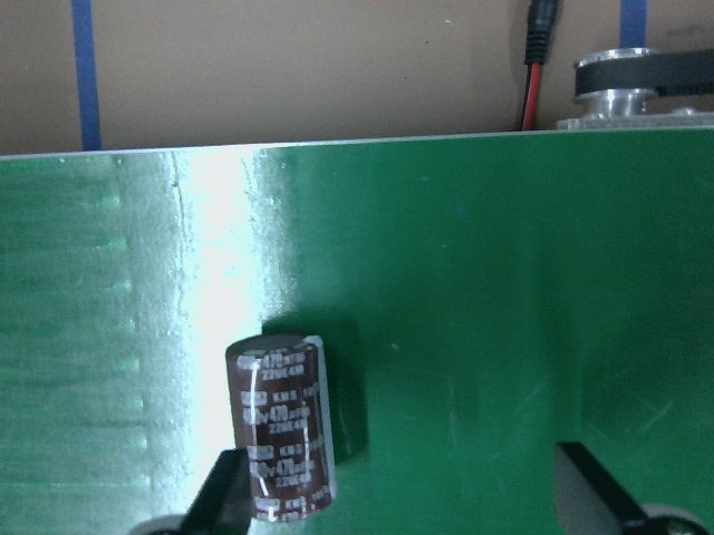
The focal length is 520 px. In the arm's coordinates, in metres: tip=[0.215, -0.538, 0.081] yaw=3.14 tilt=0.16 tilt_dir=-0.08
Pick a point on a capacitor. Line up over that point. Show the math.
Capacitor: at (279, 429)
Going straight down, the gripper lands at: (402, 441)
Offset right in the picture ≈ -0.035 m
Offset up in the picture ≈ 0.012 m
Picture right, in the arm's axes = (cos(yaw), sin(yaw)) = (cos(3.14), sin(3.14)) = (-1.000, 0.002)
Picture up, in the arm's axes = (-sin(yaw), cos(yaw)) = (-0.002, -1.000)
Move = offset right × picture right + offset up × picture up = -0.035 × (-1.000, 0.002) + 0.012 × (-0.002, -1.000) = (0.035, -0.012) m
New position = tip + move = (0.215, -0.538) + (0.035, -0.012) = (0.250, -0.550) m
Distance to move = √(0.035² + (-0.012)²) = 0.037 m
Already lined up (within 0.02 m)? 0.037 ≥ 0.02, so no
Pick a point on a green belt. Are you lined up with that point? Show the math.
Green belt: at (502, 279)
Going straight down, the gripper lands at: (402, 441)
Offset right in the picture ≈ 0.032 m
Offset up in the picture ≈ 0.055 m
Picture right, in the arm's axes = (cos(yaw), sin(yaw)) = (cos(3.14), sin(3.14)) = (-1.000, 0.002)
Picture up, in the arm's axes = (-sin(yaw), cos(yaw)) = (-0.002, -1.000)
Move = offset right × picture right + offset up × picture up = 0.032 × (-1.000, 0.002) + 0.055 × (-0.002, -1.000) = (-0.032, -0.055) m
New position = tip + move = (0.215, -0.538) + (-0.032, -0.055) = (0.183, -0.593) m
Distance to move = √((-0.032)² + (-0.055)²) = 0.064 m
Lined up (within 0.02 m)? 0.064 ≥ 0.02, so no
